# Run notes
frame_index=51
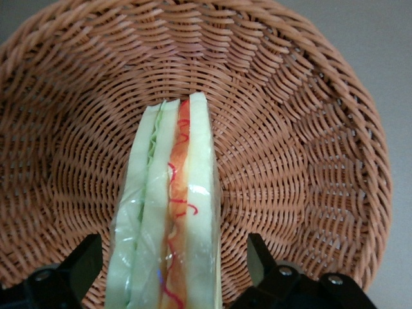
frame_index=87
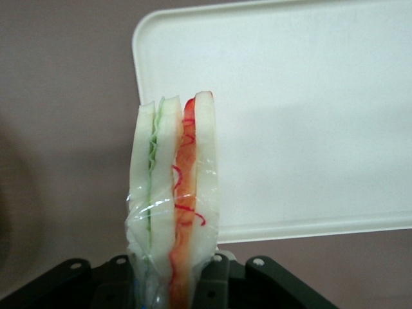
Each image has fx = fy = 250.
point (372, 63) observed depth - 270 mm
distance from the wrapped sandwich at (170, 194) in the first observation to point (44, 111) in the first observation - 130 mm
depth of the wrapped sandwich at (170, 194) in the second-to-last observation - 129 mm
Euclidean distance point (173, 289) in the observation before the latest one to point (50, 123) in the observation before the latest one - 163 mm
